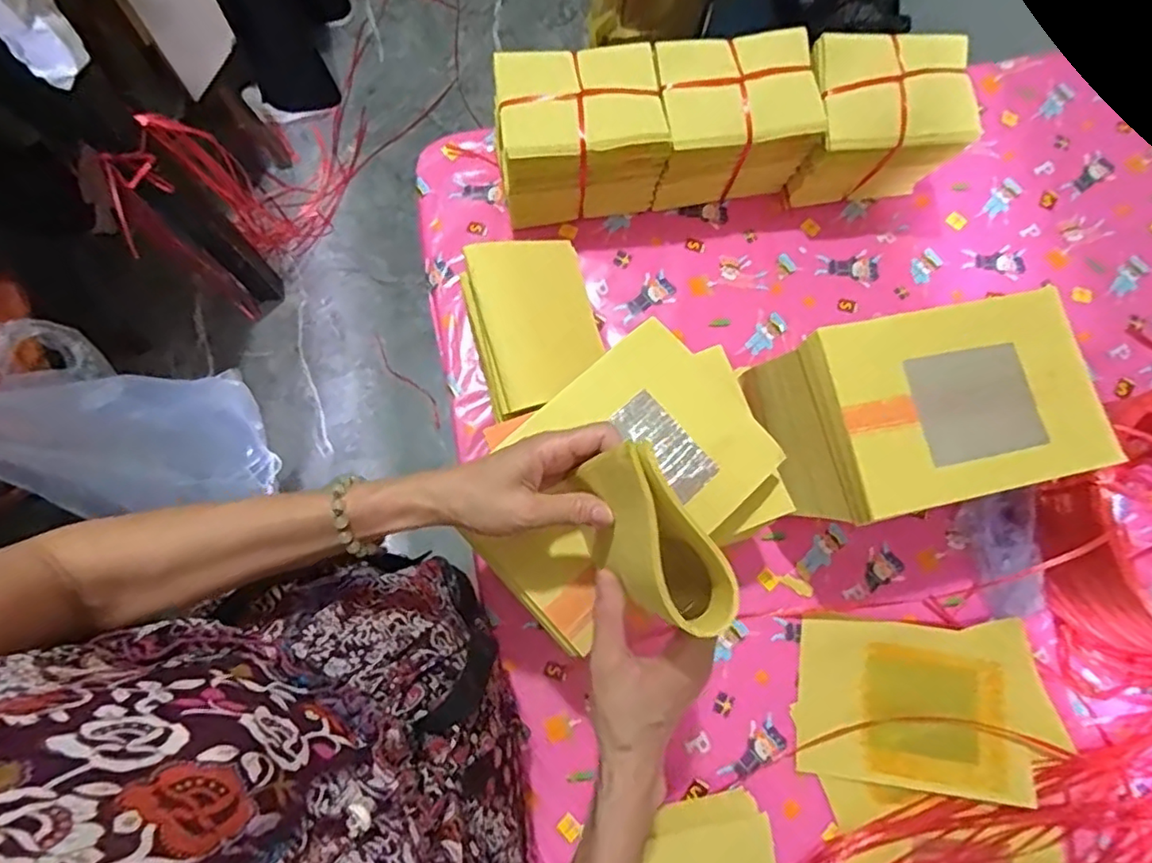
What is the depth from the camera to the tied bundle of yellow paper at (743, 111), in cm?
69.1
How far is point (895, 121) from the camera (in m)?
0.65
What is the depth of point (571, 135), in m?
0.61
